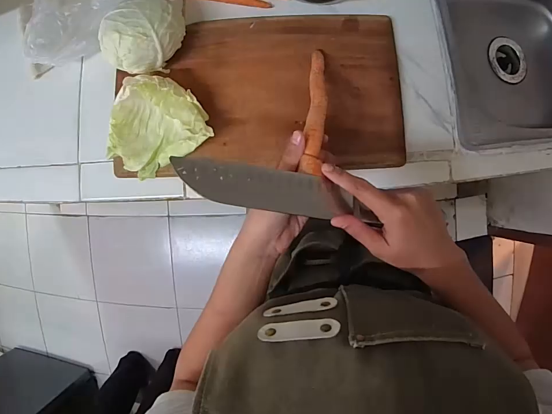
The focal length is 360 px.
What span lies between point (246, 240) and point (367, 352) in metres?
0.170

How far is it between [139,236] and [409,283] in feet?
4.102

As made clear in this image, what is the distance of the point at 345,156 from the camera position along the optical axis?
18.15 inches

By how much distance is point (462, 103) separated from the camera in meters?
0.468

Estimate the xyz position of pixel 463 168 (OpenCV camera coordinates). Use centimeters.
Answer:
(28.4, -4.9, 48.1)

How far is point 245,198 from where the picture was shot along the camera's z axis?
0.310 meters

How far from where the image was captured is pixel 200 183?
0.964ft

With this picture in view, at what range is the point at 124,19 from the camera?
0.366 m

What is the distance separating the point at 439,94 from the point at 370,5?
0.578ft

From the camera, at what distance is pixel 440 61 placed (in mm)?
470

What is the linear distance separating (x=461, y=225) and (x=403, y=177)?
110.6cm

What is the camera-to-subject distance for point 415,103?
47.5 centimetres

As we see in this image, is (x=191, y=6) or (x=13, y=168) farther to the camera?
(x=13, y=168)

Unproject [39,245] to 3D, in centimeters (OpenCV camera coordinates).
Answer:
(-114.2, 23.7, 144.7)

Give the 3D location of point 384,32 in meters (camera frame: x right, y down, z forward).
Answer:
(0.158, -0.246, 0.447)

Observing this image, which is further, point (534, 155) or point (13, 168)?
point (13, 168)

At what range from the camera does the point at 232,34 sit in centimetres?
45.2

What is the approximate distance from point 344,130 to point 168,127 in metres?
0.239

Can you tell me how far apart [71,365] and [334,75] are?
1.838m

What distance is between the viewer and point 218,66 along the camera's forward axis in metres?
0.457
